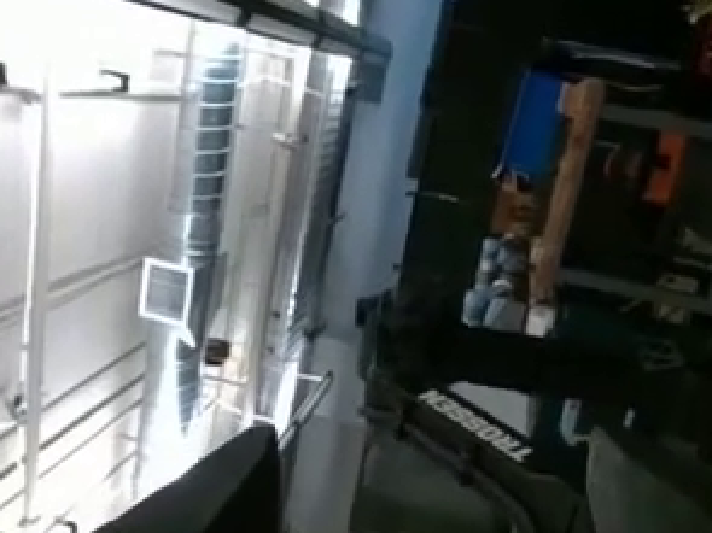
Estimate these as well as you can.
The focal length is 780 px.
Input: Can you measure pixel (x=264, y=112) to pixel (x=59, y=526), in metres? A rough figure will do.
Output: 2.66
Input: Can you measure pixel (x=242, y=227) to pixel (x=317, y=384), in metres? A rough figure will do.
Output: 1.24
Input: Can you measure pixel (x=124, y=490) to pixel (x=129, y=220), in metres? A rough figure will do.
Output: 1.70
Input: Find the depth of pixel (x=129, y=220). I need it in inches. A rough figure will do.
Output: 169
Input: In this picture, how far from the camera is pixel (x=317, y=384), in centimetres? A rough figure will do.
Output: 546
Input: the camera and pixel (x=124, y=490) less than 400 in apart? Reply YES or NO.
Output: YES
